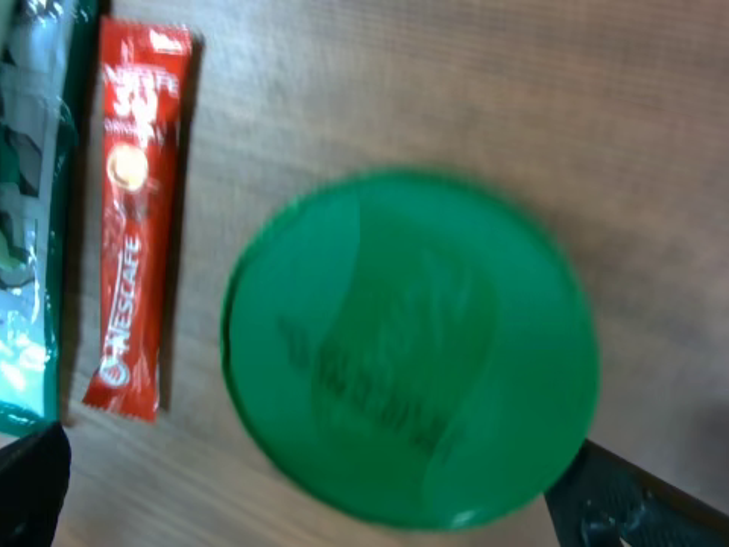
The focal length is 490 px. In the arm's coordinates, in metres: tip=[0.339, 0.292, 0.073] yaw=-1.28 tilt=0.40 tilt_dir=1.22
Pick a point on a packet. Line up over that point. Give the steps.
Packet: at (148, 50)
Spot straight below the gripper: (383, 329)
Error right in the image ≈ -0.084 m
Error up in the image ≈ 0.096 m
Image right, in the arm's axes = (cos(yaw), sin(yaw)) = (cos(-1.28), sin(-1.28)) = (0.287, -0.958)
Image up, in the arm's axes = (-sin(yaw), cos(yaw)) = (0.958, 0.287)
Move = error right × image right + error up × image up = -0.084 × (0.287, -0.958) + 0.096 × (0.958, 0.287) = (0.068, 0.108) m
Target = tip + move = (0.339, 0.292) + (0.068, 0.108) = (0.407, 0.400) m
Length of the move = √(0.068² + 0.108²) = 0.128 m
Already lined up (within 0.02 m)? 0.128 ≥ 0.02, so no
